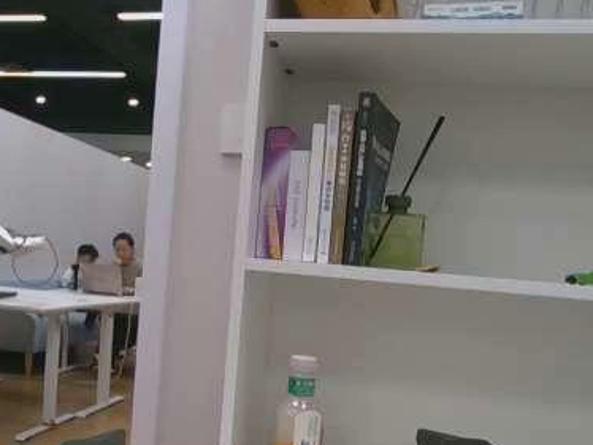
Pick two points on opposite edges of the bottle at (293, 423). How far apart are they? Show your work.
Actual span ≈ 6.3 cm
Opposite edges: (278, 422), (321, 426)
Apparent span = √((321 − 278)² + (426 − 422)²) = 43 px
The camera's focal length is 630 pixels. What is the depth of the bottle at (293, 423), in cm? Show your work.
Depth = focal length × actual span ÷ apparent span = 630 × 6.3 ÷ 43 = 92.3 cm
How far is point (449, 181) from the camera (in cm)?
106.7
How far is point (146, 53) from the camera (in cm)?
658.4
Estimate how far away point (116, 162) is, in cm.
640.5
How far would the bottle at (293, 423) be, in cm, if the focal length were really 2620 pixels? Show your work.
Depth = focal length × actual span ÷ apparent span = 2620 × 6.3 ÷ 43 = 383.9 cm
